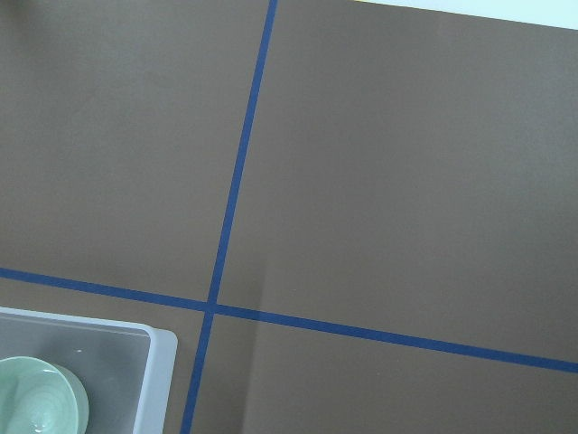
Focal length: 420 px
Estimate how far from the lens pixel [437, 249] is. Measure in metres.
0.454m
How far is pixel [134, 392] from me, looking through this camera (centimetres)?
42.2cm
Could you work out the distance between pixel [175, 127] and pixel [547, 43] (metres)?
0.461m
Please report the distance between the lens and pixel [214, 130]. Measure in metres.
0.488m
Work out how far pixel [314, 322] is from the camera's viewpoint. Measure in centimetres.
43.7cm
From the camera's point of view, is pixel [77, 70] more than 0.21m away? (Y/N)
Y
